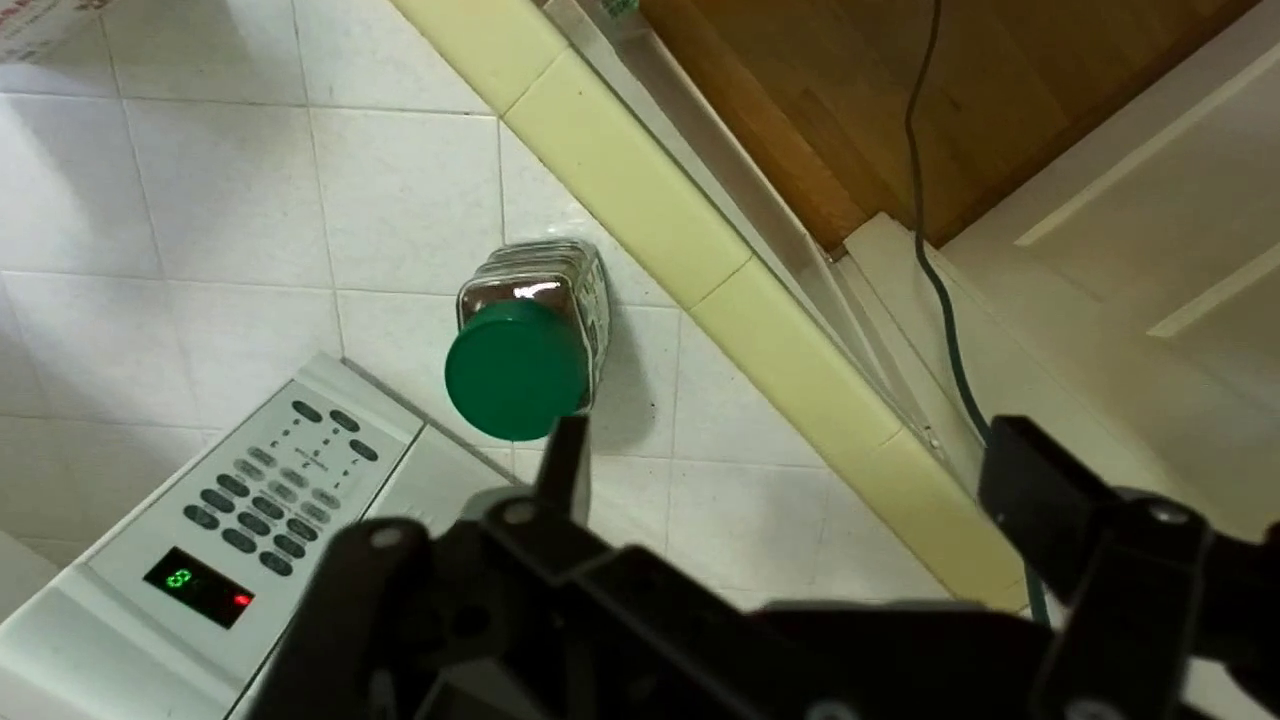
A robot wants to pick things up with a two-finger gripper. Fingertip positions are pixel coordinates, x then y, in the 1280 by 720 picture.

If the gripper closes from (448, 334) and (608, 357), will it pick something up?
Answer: Yes

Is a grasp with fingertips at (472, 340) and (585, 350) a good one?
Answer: No

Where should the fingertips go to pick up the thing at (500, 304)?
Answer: [[442, 353], [610, 338]]

